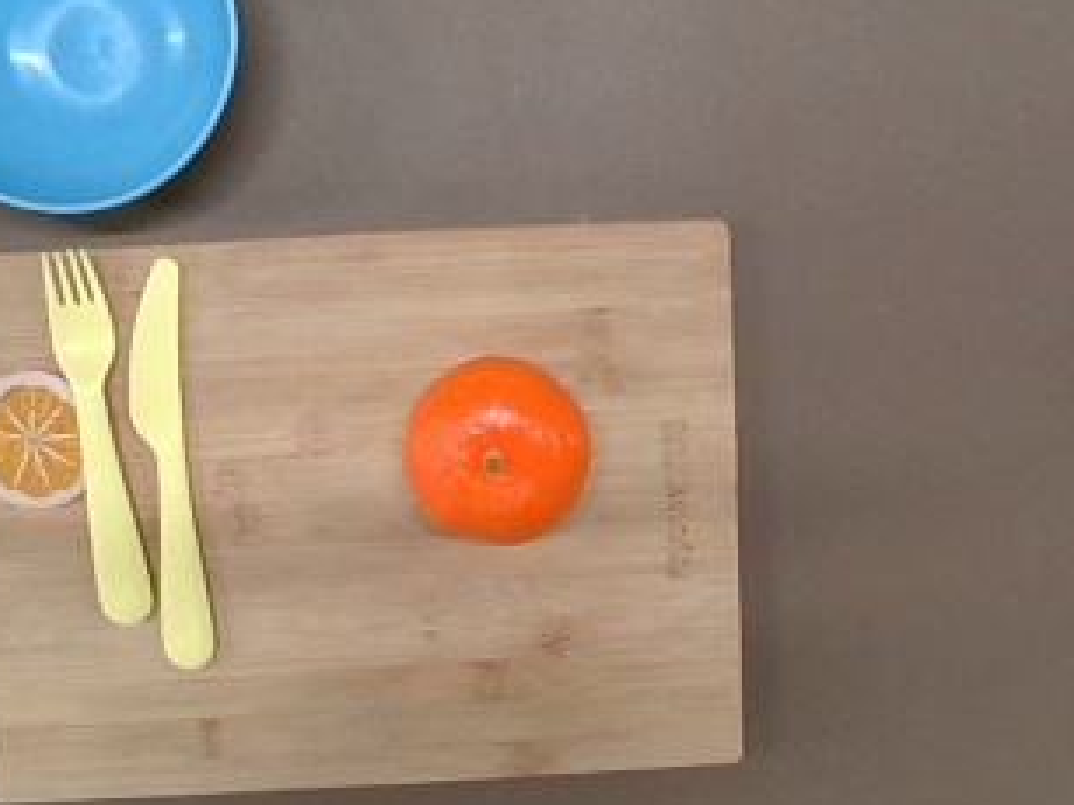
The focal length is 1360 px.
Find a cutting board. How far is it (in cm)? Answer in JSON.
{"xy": [393, 649], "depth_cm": 58.3}
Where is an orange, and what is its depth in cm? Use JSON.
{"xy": [495, 432], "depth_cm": 51.6}
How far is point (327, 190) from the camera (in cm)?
57.1
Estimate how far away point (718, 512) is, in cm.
58.0
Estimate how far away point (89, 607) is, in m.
0.57
